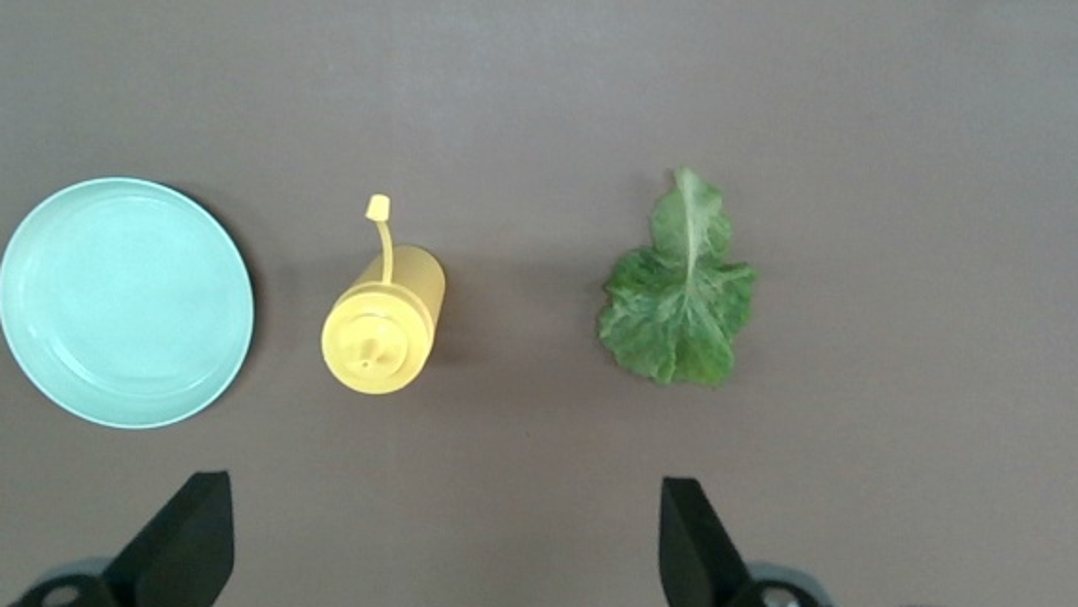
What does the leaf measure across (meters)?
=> ~0.109 m
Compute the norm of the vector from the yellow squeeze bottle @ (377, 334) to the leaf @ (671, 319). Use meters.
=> ~0.255 m
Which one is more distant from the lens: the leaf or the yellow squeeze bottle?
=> the leaf
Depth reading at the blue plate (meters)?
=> ~0.579 m
